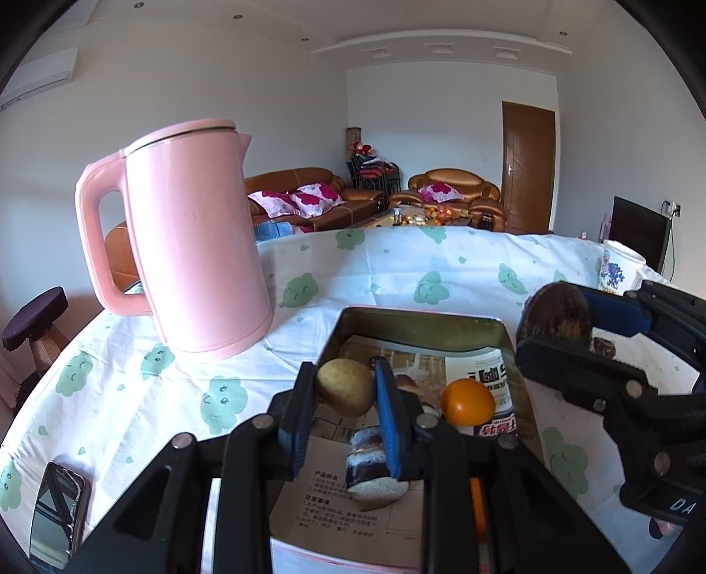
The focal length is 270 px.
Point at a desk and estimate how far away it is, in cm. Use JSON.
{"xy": [133, 388], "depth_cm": 20.3}
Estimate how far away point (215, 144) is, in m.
0.183
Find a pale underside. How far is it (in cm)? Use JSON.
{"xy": [379, 490], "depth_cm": 11.9}
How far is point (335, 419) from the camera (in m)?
0.188
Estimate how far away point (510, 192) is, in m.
3.380
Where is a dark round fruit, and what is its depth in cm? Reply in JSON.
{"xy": [557, 314], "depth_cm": 8.0}
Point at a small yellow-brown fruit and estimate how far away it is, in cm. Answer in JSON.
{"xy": [345, 393], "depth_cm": 10.3}
